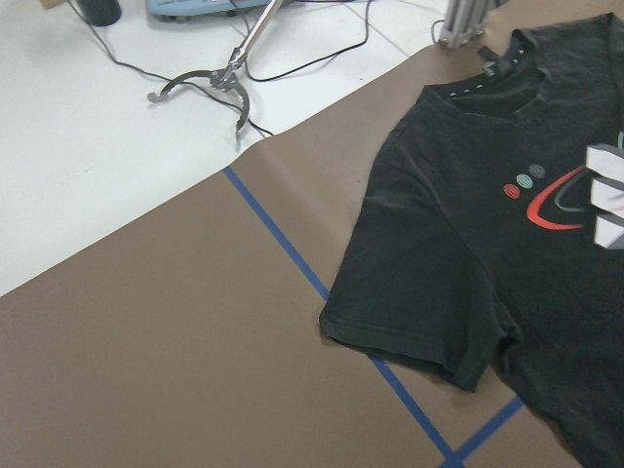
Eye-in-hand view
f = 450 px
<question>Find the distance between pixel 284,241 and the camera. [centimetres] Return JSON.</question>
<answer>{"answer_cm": 51.5}</answer>
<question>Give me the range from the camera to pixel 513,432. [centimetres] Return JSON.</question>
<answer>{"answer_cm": 41.9}</answer>
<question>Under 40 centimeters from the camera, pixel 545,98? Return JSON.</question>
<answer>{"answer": false}</answer>
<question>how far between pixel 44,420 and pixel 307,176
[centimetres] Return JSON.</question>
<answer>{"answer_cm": 37.5}</answer>
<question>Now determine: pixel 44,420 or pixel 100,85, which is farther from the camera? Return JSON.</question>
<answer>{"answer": "pixel 100,85"}</answer>
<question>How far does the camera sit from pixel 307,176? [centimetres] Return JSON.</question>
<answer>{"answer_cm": 55.5}</answer>
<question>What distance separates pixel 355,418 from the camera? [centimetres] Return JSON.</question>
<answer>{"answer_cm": 42.9}</answer>
